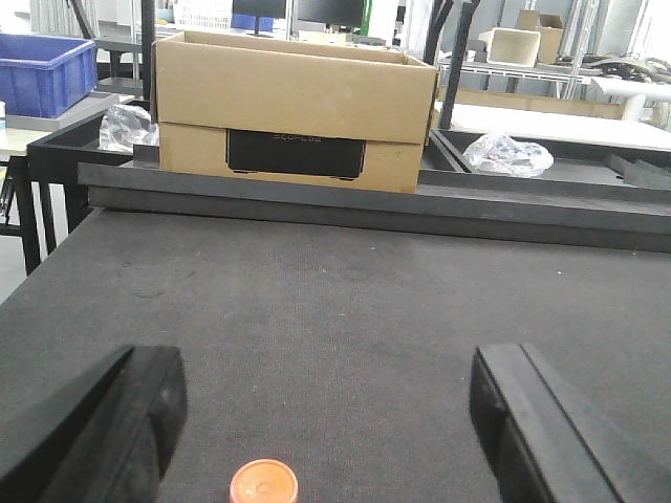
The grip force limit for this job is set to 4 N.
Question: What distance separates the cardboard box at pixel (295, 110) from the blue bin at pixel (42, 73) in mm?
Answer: 859

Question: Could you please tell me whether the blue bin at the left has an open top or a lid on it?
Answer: The blue bin appears to have an open top, with no lid on it.

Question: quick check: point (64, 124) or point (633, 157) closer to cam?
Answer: point (64, 124)

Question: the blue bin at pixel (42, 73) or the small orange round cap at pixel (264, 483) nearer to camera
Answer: small orange round cap

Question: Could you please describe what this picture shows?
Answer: A gripper's two dark fingers reach over a dark grey work surface with a small round orange object between them, while a cardboard box, clear plastic bags, a blue bin and other workshop items sit in the background.

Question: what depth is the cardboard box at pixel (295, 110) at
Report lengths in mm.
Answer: 869

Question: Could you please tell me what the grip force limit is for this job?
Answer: The grip force limit for this job is 4 N.

